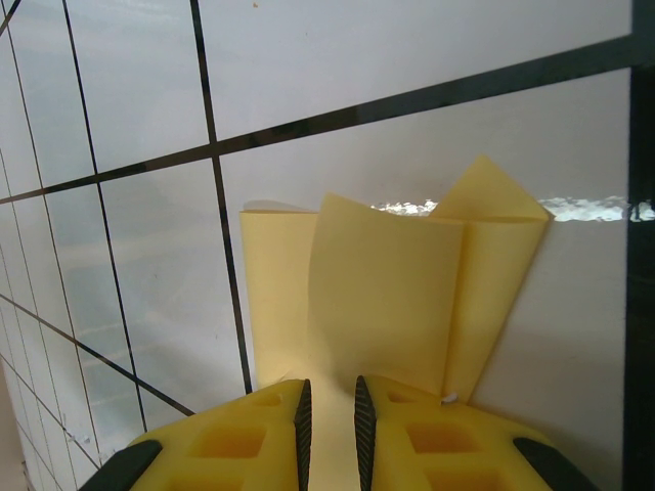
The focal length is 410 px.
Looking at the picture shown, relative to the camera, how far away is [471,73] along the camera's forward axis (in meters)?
0.065

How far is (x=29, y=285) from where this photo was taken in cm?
33.6

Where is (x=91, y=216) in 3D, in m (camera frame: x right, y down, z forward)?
(-0.117, -0.017, 0.200)

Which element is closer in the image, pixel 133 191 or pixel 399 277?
pixel 399 277

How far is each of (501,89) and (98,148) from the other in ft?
0.567

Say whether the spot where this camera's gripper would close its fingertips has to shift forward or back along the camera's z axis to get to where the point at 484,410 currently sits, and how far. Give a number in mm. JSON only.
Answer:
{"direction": "back", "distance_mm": 18}

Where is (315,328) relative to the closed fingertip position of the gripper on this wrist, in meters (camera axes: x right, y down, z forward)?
(-0.005, -0.015, 0.006)

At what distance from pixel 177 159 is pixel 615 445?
132 millimetres

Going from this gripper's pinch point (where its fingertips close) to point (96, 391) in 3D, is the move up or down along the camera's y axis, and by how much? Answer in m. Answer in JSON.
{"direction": "down", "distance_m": 0.056}

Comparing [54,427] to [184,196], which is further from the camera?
[54,427]

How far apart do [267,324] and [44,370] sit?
0.355m

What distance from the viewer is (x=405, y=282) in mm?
79

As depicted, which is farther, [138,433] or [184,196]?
[138,433]

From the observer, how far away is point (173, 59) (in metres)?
0.124

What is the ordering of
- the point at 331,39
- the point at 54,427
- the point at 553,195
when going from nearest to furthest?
the point at 553,195 → the point at 331,39 → the point at 54,427

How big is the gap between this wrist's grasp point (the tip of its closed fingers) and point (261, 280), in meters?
0.037

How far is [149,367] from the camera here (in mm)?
185

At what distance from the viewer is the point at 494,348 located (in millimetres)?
71

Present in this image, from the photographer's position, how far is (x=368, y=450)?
7.9 cm

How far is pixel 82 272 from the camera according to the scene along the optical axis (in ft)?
0.747

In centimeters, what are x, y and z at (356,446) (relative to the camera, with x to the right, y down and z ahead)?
(0.7, 4.7, 9.6)

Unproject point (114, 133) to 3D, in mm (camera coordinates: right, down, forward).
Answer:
(-87, -47, 163)

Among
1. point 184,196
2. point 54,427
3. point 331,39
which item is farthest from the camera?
point 54,427

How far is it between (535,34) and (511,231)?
2.9 centimetres

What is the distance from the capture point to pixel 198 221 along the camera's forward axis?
0.131 metres
